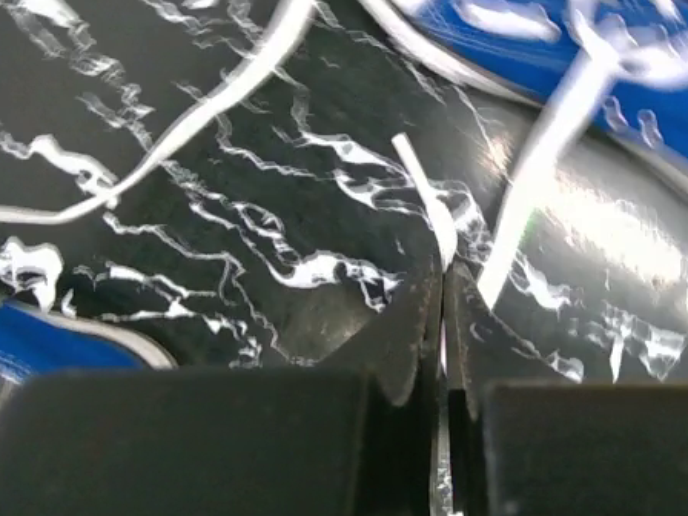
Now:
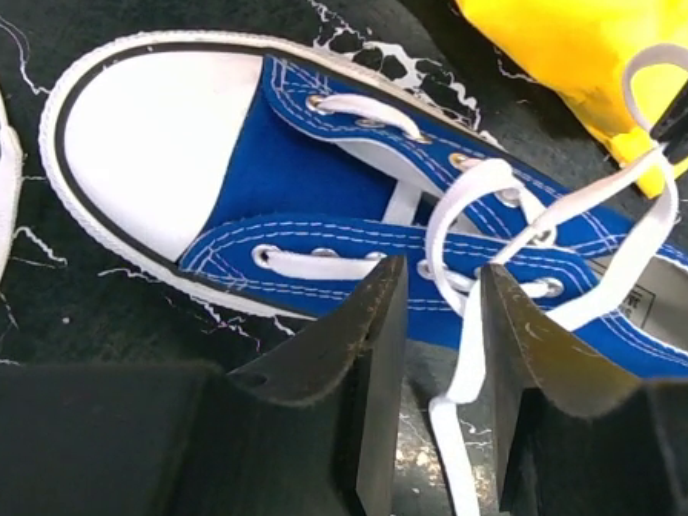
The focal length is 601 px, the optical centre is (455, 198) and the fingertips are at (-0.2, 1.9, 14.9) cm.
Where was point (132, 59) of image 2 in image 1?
out of view
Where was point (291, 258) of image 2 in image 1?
[475, 2]
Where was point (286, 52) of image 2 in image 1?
out of view
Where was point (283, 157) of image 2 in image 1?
out of view
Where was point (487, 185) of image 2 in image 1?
out of view
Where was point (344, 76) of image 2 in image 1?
out of view
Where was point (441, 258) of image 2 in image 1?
[582, 11]
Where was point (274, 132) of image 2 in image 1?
out of view
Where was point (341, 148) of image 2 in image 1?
out of view
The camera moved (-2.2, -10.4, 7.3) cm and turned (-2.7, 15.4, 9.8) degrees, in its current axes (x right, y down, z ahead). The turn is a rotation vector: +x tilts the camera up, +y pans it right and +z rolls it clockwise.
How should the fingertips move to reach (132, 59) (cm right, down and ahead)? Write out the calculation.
Match in image 1: out of view, so can't triangulate
Estimated depth ≈ 17.5 cm
Right of the camera = (x − centre x) × depth / focal length = (132 − 455) × 17.5 / 601 = -9.4 cm
Down from the camera = (y − centre y) × depth / focal length = (59 − 198) × 17.5 / 601 = -4.0 cm
From the fingertips = (right, down, depth) − fingertips = (-9.4, -4.0, 17.5) − (-0.2, 1.9, 14.9) = (-9.2, -5.9, 2.6) cm
Between the fingers? no
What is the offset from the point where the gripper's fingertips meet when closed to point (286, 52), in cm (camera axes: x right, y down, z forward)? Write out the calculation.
Match in image 1: out of view, so can't triangulate
Estimated depth ≈ 19.6 cm
Right of the camera = (x − centre x) × depth / focal length = (286 − 455) × 19.6 / 601 = -5.5 cm
Down from the camera = (y − centre y) × depth / focal length = (52 − 198) × 19.6 / 601 = -4.8 cm
From the fingertips = (right, down, depth) − fingertips = (-5.5, -4.8, 19.6) − (-0.2, 1.9, 14.9) = (-5.3, -6.7, 4.7) cm
Between the fingers? no
